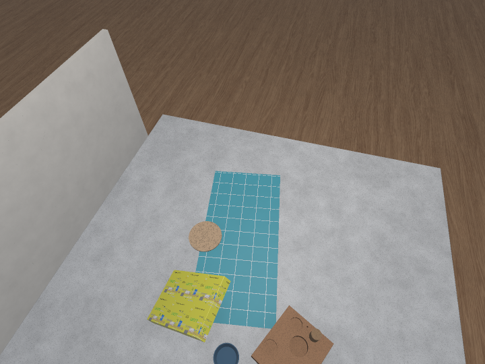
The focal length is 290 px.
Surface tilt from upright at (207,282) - 52 deg
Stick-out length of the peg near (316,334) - 3.2 cm
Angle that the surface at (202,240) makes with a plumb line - 90 deg
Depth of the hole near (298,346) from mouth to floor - 1.2 cm
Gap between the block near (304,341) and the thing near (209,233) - 26.8 cm
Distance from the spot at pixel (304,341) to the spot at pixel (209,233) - 39.6 cm
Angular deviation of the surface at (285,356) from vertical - 90 deg
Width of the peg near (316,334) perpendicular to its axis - 2.5 cm
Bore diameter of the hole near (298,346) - 4.6 cm
